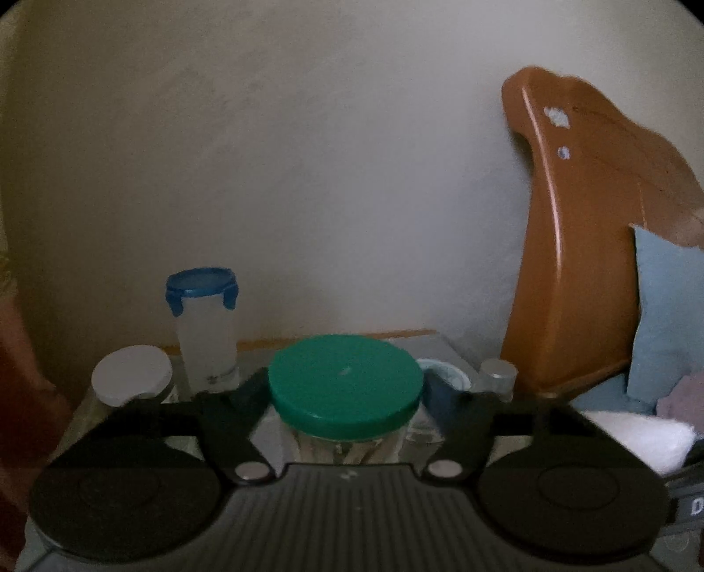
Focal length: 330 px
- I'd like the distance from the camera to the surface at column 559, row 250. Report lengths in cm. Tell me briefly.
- Close to 41.5 centimeters.
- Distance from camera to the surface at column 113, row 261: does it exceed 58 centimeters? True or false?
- False
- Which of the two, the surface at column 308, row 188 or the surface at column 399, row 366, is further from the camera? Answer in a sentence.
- The surface at column 308, row 188 is more distant.
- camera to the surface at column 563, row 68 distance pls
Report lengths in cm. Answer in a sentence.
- It's roughly 46.4 centimeters from the lens.
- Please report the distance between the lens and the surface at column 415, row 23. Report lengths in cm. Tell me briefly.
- About 39.5 centimeters.
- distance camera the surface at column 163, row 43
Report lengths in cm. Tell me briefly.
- Somewhere near 32.1 centimeters.
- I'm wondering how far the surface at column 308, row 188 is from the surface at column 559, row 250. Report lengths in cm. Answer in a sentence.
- They're about 39.0 centimeters apart.
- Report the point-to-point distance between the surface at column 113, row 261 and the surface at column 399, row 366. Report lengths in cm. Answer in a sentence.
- It's about 48.8 centimeters.
